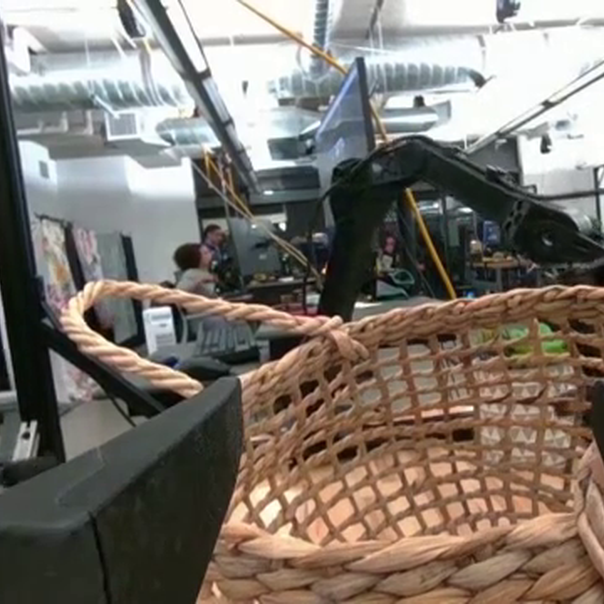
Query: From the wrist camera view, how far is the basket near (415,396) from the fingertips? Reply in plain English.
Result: roughly 11.6 inches
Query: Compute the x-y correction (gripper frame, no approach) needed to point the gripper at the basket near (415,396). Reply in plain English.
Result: Move the gripper 0.7 inches to the right and 5.8 inches down.
